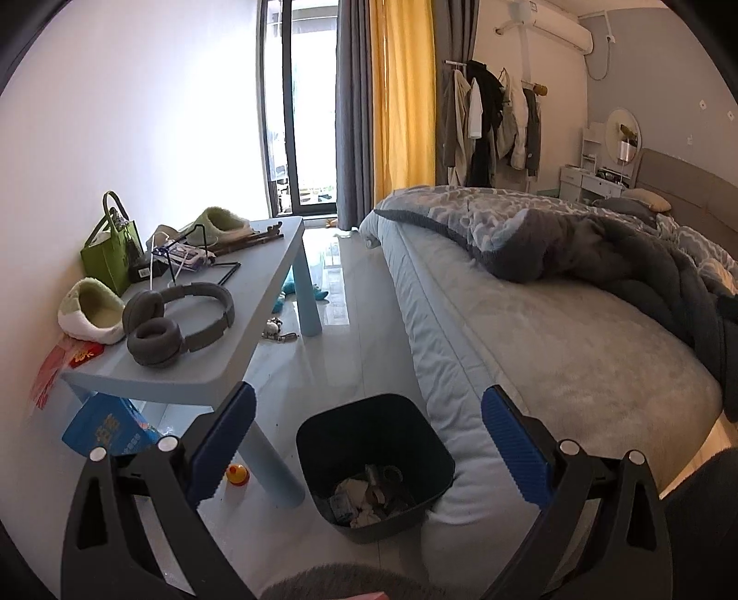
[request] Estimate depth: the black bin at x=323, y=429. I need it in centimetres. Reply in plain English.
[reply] Measured from the camera, the black bin at x=323, y=429 is 48.9 centimetres away.
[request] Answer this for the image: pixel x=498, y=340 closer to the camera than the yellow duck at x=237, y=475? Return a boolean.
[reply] true
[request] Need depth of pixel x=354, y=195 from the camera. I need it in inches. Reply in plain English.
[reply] In this image, the depth of pixel x=354, y=195 is roughly 79.4 inches.
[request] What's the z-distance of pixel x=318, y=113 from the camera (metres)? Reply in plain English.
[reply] The depth of pixel x=318, y=113 is 1.931 metres.
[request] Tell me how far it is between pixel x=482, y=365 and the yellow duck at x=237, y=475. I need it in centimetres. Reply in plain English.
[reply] The real-world distance between pixel x=482, y=365 and the yellow duck at x=237, y=475 is approximately 64.9 centimetres.
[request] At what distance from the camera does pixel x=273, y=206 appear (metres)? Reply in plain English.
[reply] In this image, the depth of pixel x=273, y=206 is roughly 2.310 metres.
